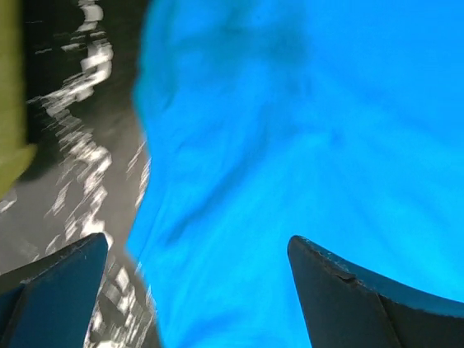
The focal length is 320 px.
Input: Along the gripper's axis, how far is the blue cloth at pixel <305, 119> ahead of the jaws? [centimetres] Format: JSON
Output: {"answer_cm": 10.7}
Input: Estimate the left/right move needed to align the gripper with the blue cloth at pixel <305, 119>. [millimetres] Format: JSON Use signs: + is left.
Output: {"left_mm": -74}
